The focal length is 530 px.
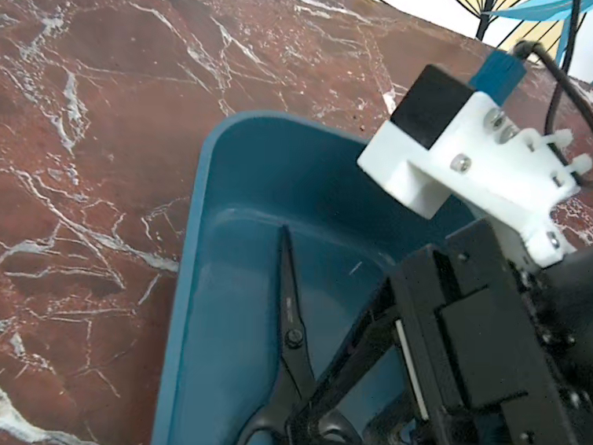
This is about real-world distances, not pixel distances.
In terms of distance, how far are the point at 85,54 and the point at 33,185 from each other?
11.7cm

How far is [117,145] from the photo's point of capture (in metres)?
0.322

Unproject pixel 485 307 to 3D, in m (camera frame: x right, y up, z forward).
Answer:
(0.049, -0.022, 0.146)

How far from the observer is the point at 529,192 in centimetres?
19.8

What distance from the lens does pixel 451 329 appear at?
5.91 inches

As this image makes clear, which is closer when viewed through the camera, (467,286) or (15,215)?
(467,286)

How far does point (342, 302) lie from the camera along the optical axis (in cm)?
31.6

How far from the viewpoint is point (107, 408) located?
226 millimetres

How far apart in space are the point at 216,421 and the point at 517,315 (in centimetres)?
15.4

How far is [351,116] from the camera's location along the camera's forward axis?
44.2cm

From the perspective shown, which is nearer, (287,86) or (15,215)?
(15,215)

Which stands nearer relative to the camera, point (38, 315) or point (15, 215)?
point (38, 315)

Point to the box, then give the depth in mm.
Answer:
(185, 304), 197 mm

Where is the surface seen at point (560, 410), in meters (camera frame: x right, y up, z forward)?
(0.060, -0.041, 0.126)

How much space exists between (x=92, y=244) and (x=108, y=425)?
9.4 cm

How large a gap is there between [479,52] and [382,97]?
18.4cm

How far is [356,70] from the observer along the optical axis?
0.485 meters

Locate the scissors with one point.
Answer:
(288,384)

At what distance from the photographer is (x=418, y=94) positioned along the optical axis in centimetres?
21.8
